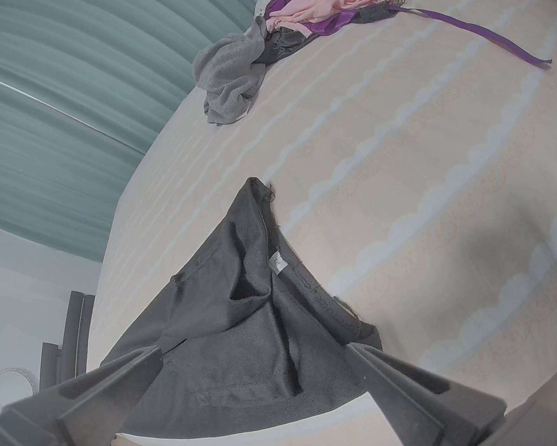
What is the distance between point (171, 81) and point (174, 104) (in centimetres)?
17.2

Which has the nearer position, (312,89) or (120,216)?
(312,89)

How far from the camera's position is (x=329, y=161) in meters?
0.19

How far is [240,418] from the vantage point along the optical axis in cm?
11.9

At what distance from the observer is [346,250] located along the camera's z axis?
0.15 meters

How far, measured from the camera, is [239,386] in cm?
12.8

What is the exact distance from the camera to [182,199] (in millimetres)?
378

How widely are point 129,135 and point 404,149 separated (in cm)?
179.8

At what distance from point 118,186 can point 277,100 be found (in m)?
1.90

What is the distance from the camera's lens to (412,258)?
120 millimetres

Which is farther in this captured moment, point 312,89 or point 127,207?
point 127,207

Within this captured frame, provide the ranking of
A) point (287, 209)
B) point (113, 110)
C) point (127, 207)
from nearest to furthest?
point (287, 209) < point (127, 207) < point (113, 110)

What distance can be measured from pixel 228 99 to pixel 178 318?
0.36m

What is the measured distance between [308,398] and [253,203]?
0.570 ft

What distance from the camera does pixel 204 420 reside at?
132 millimetres

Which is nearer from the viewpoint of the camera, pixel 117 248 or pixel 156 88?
pixel 117 248

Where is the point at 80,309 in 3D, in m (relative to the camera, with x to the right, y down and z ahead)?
(-2.072, 0.862, 1.379)

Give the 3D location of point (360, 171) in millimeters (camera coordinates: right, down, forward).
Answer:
(70, -45, 169)

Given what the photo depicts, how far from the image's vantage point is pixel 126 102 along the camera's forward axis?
111.6 cm

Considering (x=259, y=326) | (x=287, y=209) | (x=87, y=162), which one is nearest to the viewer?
(x=259, y=326)

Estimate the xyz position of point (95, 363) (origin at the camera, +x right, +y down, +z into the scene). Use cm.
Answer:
(-68.6, 52.0, 45.6)

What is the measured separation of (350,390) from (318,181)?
169mm

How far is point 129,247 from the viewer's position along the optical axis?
21.13 inches
